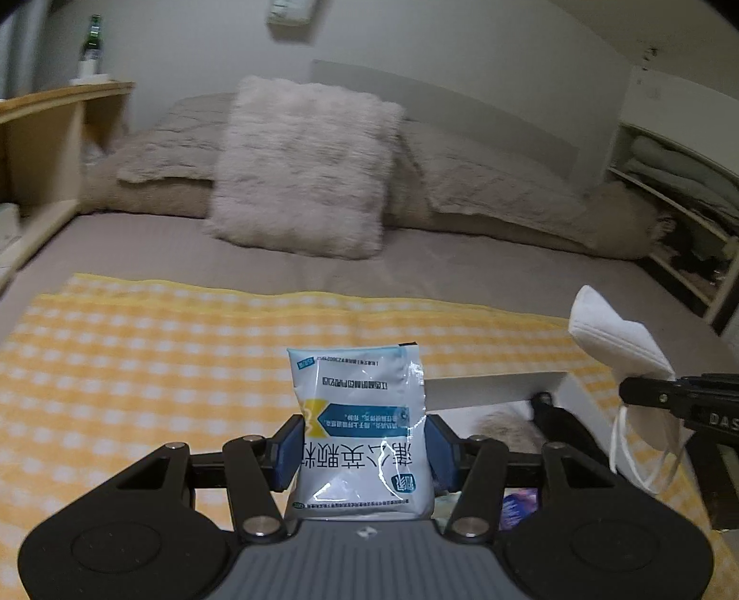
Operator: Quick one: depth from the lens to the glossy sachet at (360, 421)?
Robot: 13.7 cm.
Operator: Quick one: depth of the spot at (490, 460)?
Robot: 8.5 cm.
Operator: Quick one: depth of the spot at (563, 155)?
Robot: 131.1 cm.
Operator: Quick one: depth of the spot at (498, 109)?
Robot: 114.1 cm.
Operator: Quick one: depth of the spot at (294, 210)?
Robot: 64.0 cm.
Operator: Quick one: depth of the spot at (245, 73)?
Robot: 87.9 cm.
